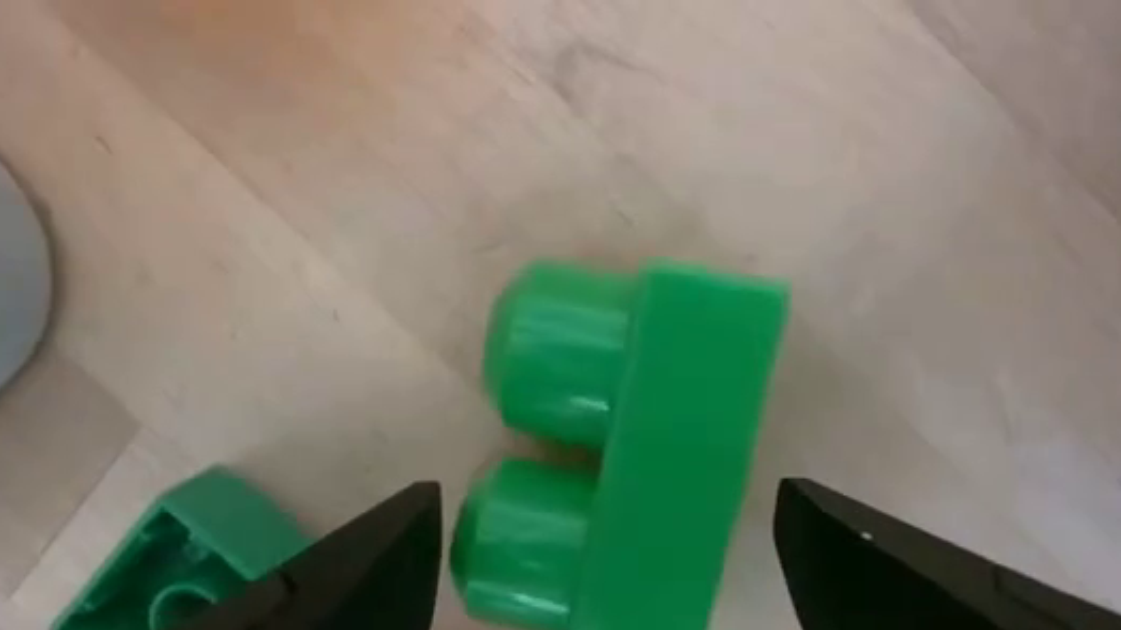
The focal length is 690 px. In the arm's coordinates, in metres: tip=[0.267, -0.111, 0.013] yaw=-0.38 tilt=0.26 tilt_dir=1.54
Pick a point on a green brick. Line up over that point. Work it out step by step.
Green brick: at (633, 513)
Spot straight below the gripper: (606, 507)
Offset right in the image: about 0.004 m
Offset up in the image: about 0.005 m
Image right, in the arm's axes = (cos(yaw), sin(yaw)) = (cos(-0.38), sin(-0.38)) = (0.929, -0.371)
Image up, in the arm's axes = (-sin(yaw), cos(yaw)) = (0.371, 0.929)
Move = offset right * image right + offset up * image up = 0.004 * (0.929, -0.371) + 0.005 * (0.371, 0.929) = (0.006, 0.003) m
New position = tip + move = (0.267, -0.111) + (0.006, 0.003) = (0.273, -0.108) m
Distance to move = sqrt(0.006^2 + 0.003^2) = 0.007 m
Lined up already (within 0.02 m)? 0.007 < 0.02, so yes
